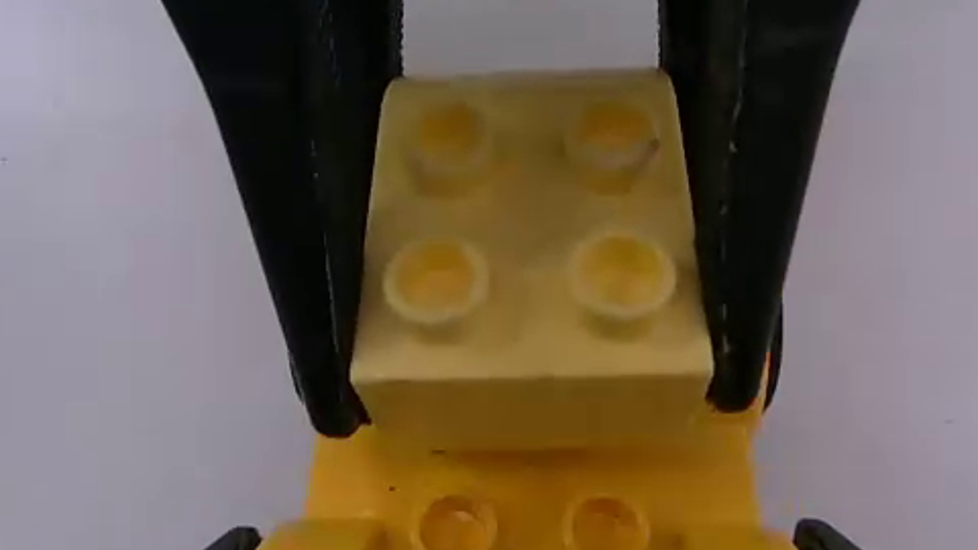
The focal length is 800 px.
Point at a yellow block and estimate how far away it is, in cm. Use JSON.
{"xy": [532, 310], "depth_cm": 7.9}
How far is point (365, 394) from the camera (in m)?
0.080
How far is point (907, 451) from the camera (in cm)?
11.3
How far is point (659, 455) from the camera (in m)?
0.091
